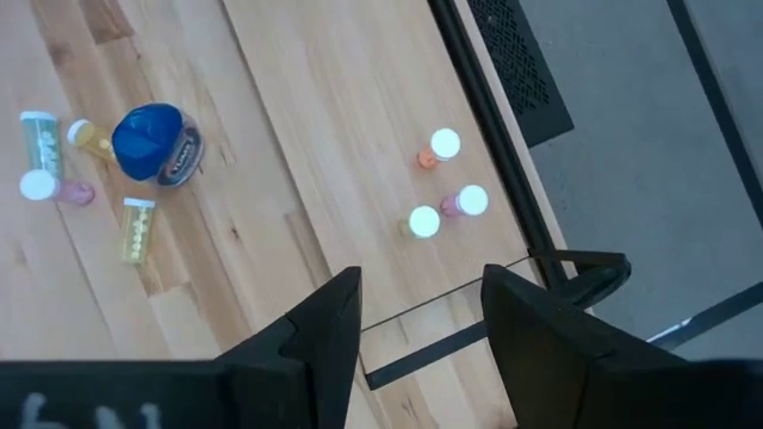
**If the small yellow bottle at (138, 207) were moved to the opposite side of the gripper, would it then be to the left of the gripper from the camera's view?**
no

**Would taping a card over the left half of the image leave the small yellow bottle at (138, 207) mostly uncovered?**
no

